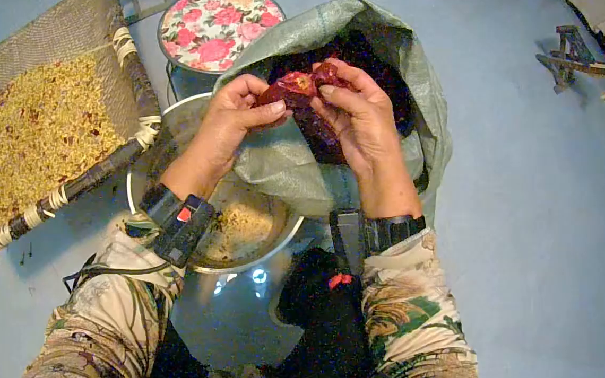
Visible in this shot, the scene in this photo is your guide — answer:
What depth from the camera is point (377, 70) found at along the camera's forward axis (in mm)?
523

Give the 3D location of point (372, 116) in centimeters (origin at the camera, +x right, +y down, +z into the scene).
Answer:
(7.1, -7.4, 32.2)

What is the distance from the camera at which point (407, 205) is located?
329mm

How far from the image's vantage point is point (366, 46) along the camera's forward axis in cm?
49.2

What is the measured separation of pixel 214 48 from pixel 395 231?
0.527 meters

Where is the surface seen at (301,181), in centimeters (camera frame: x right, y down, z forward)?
(-0.2, -1.0, 45.6)

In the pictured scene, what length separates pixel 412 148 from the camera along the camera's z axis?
1.879 ft

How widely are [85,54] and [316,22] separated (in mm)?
462

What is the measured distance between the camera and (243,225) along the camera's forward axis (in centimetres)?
81.1

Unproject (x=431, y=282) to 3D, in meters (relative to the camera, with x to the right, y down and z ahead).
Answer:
(0.136, 0.096, 0.312)

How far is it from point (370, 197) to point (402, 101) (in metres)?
0.287

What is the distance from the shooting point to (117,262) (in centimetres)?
27.9

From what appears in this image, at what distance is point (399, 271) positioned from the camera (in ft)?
1.050

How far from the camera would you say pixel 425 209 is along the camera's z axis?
0.810 metres

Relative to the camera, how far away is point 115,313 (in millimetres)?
256
